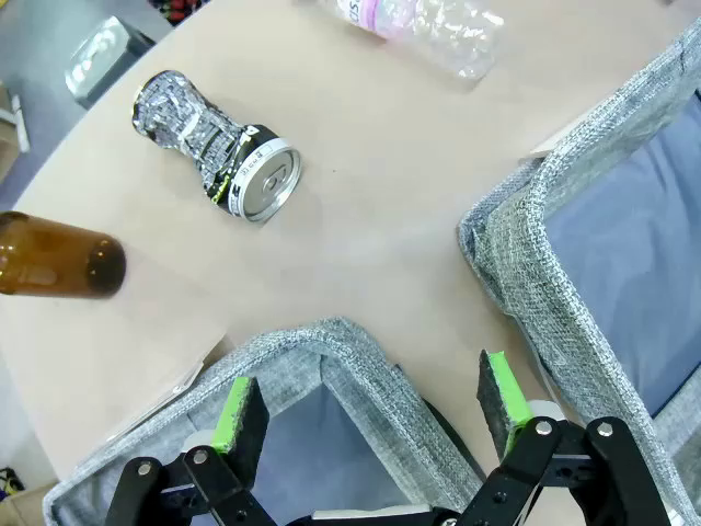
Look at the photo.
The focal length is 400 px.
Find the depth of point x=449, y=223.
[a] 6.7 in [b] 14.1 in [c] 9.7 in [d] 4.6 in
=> [c] 9.7 in
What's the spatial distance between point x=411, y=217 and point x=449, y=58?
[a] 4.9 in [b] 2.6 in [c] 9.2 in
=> [a] 4.9 in
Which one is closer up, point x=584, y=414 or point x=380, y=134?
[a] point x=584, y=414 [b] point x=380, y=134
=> [a] point x=584, y=414
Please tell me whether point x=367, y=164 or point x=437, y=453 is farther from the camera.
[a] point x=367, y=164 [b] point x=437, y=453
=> [a] point x=367, y=164
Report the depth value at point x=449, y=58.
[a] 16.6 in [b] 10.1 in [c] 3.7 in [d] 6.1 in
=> [b] 10.1 in
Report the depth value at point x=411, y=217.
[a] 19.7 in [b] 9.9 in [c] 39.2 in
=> [b] 9.9 in
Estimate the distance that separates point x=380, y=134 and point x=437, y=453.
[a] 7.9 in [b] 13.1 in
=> [a] 7.9 in
